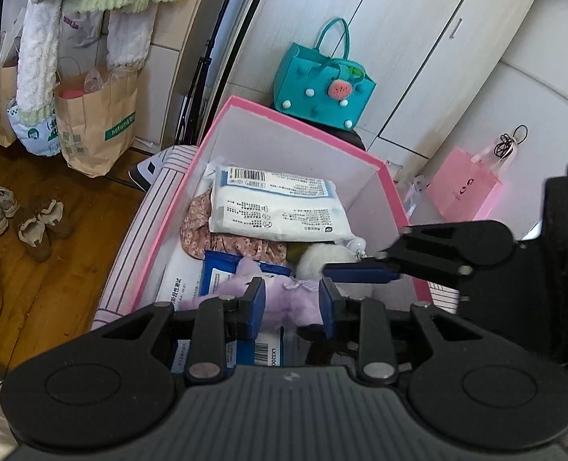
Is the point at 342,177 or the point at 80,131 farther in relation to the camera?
the point at 80,131

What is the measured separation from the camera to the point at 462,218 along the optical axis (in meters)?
0.983

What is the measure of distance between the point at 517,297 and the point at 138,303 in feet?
0.669

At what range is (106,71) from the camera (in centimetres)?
79.8

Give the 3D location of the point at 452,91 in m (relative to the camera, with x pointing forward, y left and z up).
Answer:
(1.029, -0.725, 0.591)

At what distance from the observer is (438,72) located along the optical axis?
0.965m

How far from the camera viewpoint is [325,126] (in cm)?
96.2

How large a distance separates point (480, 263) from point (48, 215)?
114.9 centimetres

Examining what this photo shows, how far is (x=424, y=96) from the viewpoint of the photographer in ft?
3.452

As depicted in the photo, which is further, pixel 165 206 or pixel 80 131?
pixel 80 131

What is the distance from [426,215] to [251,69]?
96.7 cm

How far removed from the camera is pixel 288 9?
2.533 ft

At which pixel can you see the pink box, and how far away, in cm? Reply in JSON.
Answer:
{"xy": [388, 177], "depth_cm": 33.0}

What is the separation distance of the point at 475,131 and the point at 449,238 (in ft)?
4.010

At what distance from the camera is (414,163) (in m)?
1.322

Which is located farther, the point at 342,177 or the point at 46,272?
the point at 46,272

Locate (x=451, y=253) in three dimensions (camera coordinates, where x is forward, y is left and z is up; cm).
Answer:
(17.5, -11.1, -1.7)

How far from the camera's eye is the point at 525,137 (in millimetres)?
807
